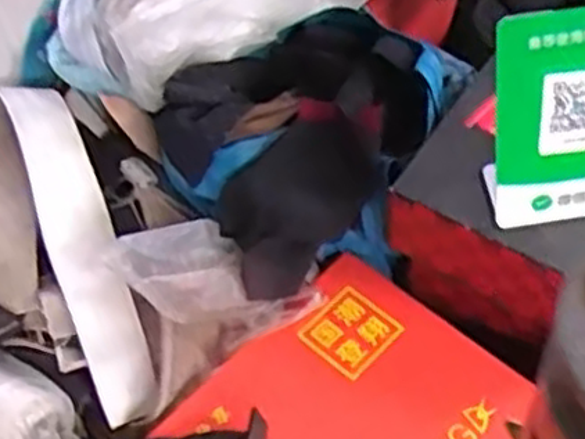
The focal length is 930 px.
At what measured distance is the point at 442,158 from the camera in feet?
2.16

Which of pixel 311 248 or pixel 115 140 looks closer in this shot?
pixel 311 248

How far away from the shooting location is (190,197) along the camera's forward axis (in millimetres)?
749

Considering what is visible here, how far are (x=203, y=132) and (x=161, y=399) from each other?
8.25 inches

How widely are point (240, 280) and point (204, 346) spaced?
65 millimetres

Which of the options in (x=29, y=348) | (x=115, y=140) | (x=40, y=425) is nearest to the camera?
(x=40, y=425)

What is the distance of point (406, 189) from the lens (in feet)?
2.15

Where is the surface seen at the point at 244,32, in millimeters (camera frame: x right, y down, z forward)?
(-40, -157, 790)

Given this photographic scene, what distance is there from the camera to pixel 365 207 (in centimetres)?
72.4

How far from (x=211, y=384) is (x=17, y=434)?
140mm

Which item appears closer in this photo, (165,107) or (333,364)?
(333,364)

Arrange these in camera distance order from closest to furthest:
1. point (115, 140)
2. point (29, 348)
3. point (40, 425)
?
1. point (40, 425)
2. point (29, 348)
3. point (115, 140)

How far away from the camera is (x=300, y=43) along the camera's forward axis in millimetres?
775

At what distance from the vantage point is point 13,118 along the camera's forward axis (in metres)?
0.75

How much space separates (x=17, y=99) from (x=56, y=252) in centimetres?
13.0

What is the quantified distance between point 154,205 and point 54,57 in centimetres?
14.7

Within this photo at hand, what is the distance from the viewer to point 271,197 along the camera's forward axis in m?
0.71

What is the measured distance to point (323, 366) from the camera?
27.63 inches

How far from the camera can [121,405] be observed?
28.18 inches

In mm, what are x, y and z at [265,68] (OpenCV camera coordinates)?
(-22, -127, 789)

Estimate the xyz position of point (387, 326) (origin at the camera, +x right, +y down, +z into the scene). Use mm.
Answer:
(73, 82, 708)

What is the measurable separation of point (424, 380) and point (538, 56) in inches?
9.94

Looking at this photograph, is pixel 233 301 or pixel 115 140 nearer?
pixel 233 301
